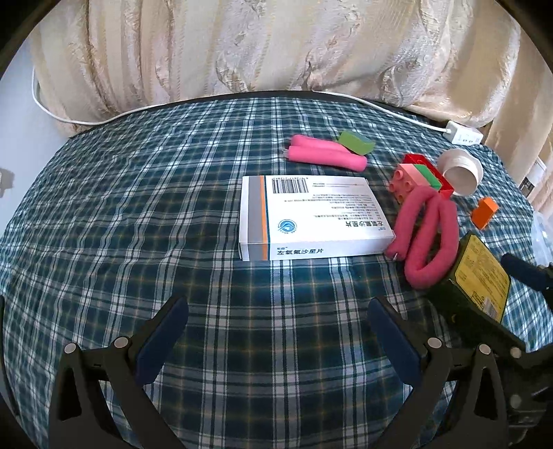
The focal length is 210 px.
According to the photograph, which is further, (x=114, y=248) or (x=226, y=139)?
(x=226, y=139)

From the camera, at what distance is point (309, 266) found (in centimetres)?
13.6

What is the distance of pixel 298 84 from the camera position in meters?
0.35

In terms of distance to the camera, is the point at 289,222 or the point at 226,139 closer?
the point at 289,222

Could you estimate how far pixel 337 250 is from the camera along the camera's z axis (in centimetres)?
13.3

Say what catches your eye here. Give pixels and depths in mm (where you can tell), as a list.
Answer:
- bent pink foam roller [425,238]: 127 mm
- blue plaid tablecloth [138,214]: 161 mm
- yellow label [477,287]
- white medicine box [311,216]: 135 mm

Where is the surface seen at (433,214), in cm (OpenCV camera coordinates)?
(11.8, -1.4, 12.9)

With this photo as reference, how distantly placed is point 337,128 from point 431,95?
12.60 inches

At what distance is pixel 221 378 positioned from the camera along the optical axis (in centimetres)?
9.3

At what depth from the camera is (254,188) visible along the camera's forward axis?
5.88 inches

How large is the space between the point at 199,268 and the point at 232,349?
0.06 meters

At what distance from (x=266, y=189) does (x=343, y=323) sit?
0.10 m

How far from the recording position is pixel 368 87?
331 millimetres

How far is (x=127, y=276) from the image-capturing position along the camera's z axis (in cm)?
12.5

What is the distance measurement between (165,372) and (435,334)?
17.5cm

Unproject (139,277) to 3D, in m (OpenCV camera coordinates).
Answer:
(-0.097, 0.031, 0.126)

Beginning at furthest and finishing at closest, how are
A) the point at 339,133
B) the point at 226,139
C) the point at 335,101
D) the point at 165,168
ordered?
the point at 335,101 → the point at 339,133 → the point at 226,139 → the point at 165,168

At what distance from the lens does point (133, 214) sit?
0.16 metres
